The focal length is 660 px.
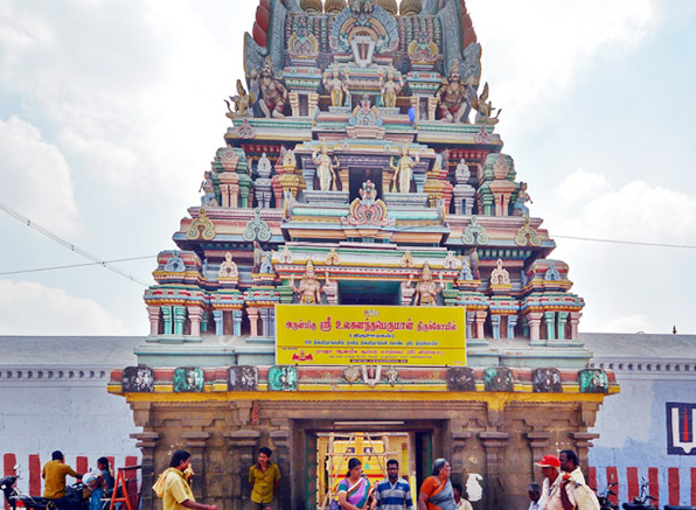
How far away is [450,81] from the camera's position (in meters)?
15.8

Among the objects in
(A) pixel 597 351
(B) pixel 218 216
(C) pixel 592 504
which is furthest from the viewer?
(A) pixel 597 351

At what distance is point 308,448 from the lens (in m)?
12.0

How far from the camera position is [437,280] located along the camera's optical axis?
12.1 meters

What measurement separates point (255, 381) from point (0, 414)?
8078 millimetres

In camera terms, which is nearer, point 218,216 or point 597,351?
point 218,216

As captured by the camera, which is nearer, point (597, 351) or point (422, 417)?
point (422, 417)

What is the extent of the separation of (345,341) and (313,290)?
47.3 inches

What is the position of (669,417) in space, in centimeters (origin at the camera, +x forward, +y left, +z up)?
(1581, -778, -392)

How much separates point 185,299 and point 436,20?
1029cm

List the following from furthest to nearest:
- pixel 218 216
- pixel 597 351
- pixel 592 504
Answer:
pixel 597 351 > pixel 218 216 > pixel 592 504

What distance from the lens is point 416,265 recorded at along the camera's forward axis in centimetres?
1212

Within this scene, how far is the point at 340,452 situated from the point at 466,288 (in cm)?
1173

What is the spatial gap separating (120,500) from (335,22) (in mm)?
11355

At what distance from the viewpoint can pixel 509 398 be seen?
11.2 metres

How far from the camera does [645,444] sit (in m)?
15.7

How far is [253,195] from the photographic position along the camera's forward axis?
14.5 m

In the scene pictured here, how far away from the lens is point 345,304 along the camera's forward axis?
13372 millimetres

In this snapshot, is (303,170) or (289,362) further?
(303,170)

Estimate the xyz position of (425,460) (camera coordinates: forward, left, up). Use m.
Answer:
(12.53, -1.47, -3.87)

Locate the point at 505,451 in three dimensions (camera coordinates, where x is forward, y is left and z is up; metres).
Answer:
(11.28, -2.68, -3.34)

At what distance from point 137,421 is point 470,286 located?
6.34m

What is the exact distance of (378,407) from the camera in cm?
1102
